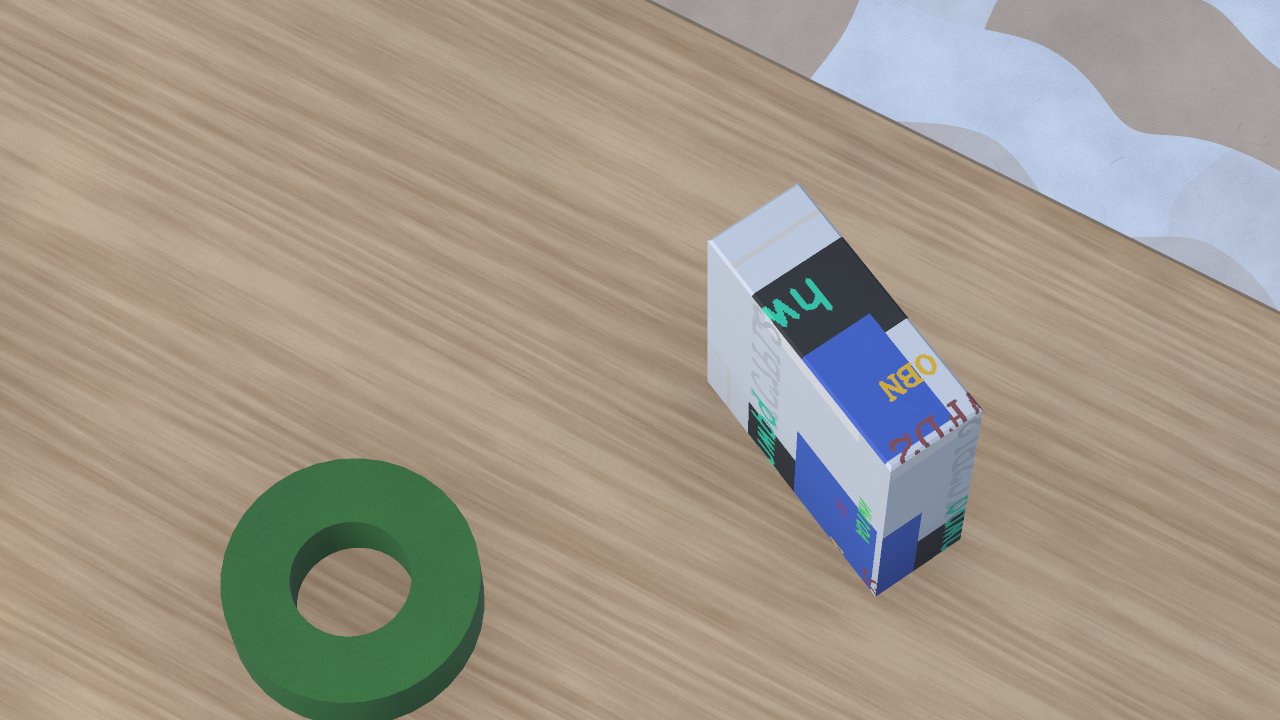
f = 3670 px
What is the true 3D distance from pixel (x=885, y=454) to the box at pixel (x=839, y=389) (metres)?
0.020m
How far does the camera sit from the box at pixel (x=839, y=389) (metres)?
0.902m
Estimate depth: pixel (x=885, y=454). I need it in metres.
0.895m
What's the z-distance of pixel (x=359, y=676) from the camera (metres)?
0.949m
How far does pixel (x=674, y=260) lie from the point of view of this shot (metres)?
1.017m
